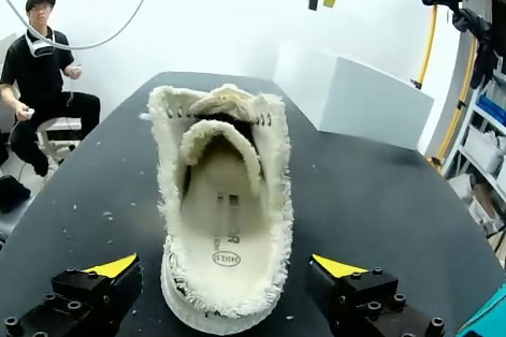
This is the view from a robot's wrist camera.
Operator: If your eyes travel up the frame, which of the tongue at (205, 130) or the shoe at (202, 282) is the final one they meet?
Robot: the tongue
Operator: Trimming the image from the top edge downward, which of the shoe or the tongue stays visible longer?
Robot: the shoe
